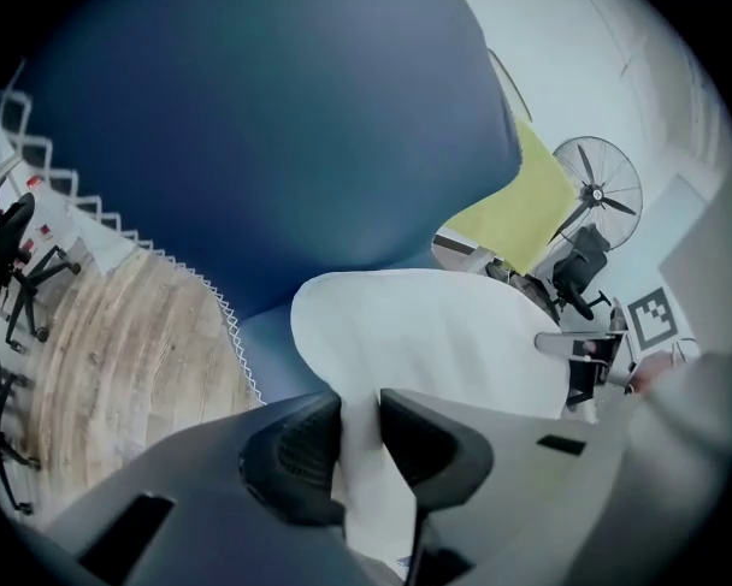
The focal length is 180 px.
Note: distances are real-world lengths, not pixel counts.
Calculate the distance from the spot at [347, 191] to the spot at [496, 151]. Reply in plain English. They're about 23.3 cm apart.
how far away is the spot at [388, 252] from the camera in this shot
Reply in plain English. Around 25.4 cm.
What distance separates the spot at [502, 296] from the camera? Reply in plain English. Around 23.4 cm.
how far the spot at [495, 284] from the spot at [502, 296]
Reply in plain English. It comes to 2.1 cm.
